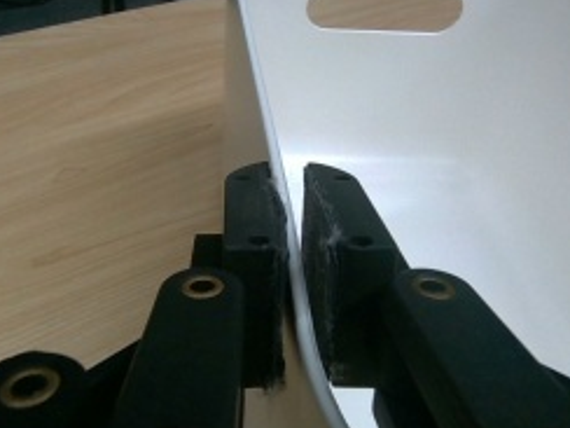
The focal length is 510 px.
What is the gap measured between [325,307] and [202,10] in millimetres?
450

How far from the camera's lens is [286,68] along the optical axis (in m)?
0.28

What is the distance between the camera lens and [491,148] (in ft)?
1.03

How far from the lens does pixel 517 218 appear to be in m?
0.30

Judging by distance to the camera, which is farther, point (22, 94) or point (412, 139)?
point (22, 94)

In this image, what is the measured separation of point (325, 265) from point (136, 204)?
22.5 cm

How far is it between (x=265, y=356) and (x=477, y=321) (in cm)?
3.2

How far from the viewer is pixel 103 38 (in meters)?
0.41

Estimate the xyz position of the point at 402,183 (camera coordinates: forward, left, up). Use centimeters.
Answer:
(31.8, -7.1, 1.9)

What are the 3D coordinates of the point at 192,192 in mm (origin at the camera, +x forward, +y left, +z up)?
(298, 55, 13)

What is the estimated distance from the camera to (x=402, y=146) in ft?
1.07

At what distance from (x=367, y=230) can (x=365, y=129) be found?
0.800ft

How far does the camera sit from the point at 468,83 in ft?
1.01

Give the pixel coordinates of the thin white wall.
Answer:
(295, 288)

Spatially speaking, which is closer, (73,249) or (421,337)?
(421,337)

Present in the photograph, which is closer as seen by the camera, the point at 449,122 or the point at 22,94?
the point at 449,122

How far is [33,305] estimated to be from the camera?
0.763ft

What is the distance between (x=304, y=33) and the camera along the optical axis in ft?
0.90
